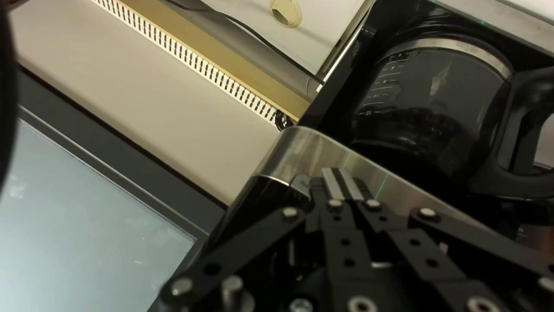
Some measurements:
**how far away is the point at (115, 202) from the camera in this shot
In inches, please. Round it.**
about 26 inches

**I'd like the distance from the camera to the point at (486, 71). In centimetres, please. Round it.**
about 27 centimetres

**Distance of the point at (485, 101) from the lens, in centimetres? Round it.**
about 26 centimetres

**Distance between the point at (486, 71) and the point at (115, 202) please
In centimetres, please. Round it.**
about 66 centimetres

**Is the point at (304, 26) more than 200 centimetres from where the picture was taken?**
nope

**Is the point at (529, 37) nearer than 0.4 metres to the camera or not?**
yep

